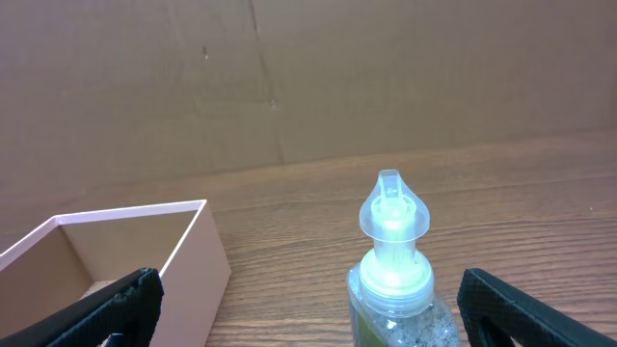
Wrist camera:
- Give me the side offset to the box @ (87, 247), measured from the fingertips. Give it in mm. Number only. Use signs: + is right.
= -263
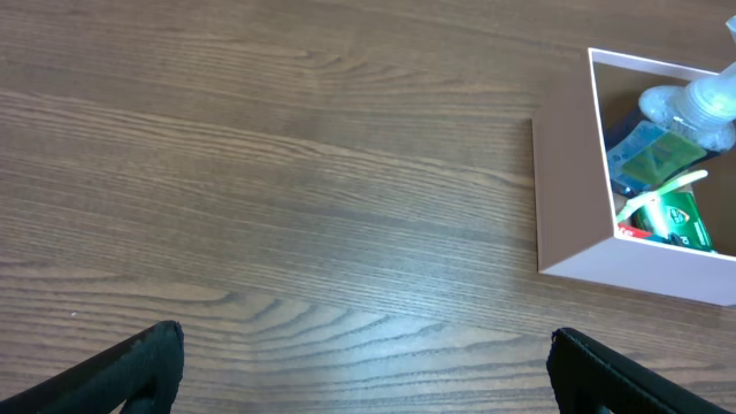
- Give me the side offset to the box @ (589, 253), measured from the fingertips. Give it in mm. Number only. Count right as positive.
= 173
